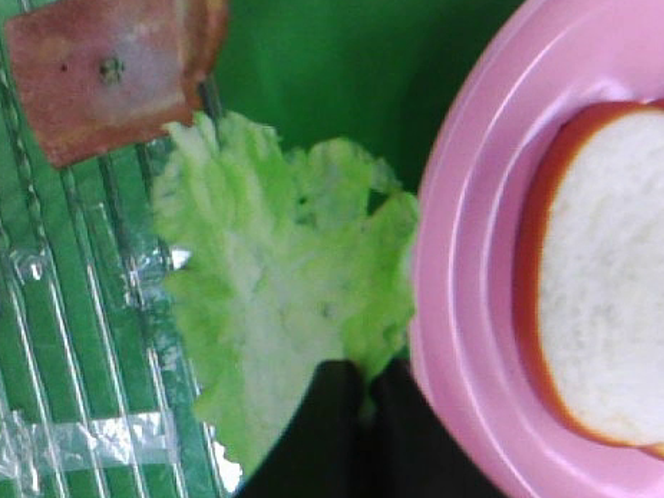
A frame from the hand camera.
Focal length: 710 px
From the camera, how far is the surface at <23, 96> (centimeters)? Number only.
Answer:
19.7
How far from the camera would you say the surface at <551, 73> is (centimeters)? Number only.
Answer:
19.1
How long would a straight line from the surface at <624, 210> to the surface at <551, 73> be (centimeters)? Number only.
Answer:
4.2
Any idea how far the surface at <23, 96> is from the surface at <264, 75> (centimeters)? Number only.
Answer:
6.6
